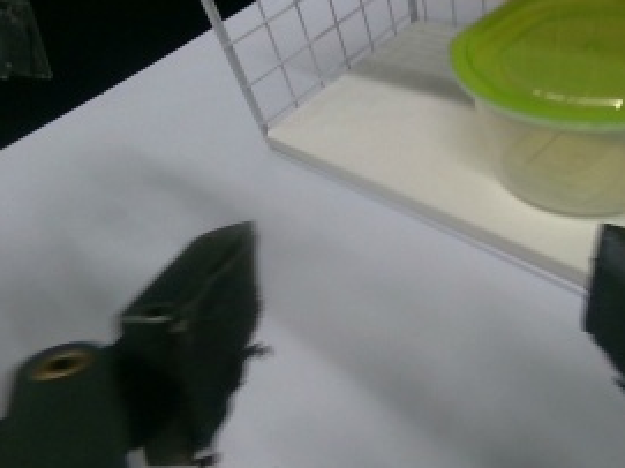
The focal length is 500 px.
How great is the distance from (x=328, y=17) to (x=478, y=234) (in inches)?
12.01

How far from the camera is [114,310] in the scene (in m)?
0.266

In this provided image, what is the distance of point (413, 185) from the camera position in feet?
0.810

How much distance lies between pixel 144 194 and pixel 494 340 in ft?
0.772

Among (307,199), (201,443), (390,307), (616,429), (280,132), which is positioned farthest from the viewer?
(280,132)

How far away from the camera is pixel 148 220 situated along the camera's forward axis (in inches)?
12.27

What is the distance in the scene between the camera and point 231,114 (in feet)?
1.226

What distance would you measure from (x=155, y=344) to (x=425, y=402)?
138 millimetres

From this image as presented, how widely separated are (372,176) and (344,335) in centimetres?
8.9

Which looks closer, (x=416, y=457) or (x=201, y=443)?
(x=201, y=443)

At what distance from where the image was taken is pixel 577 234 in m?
0.198

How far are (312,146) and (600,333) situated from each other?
0.733 ft

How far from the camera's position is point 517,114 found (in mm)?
167

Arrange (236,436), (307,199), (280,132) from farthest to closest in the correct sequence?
(280,132) > (307,199) > (236,436)

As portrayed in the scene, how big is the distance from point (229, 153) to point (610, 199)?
23.2cm

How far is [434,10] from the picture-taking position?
0.384 meters

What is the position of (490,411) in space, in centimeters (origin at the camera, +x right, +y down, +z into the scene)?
(6.4, 6.4, 17.4)

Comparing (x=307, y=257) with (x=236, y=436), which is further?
(x=307, y=257)

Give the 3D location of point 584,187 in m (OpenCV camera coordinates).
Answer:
(0.108, -0.018, 0.187)

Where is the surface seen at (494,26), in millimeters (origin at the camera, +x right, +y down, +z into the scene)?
(78, -89, 206)

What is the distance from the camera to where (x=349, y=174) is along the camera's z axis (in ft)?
0.891

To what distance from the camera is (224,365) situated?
84 millimetres

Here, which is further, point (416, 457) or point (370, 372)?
point (370, 372)
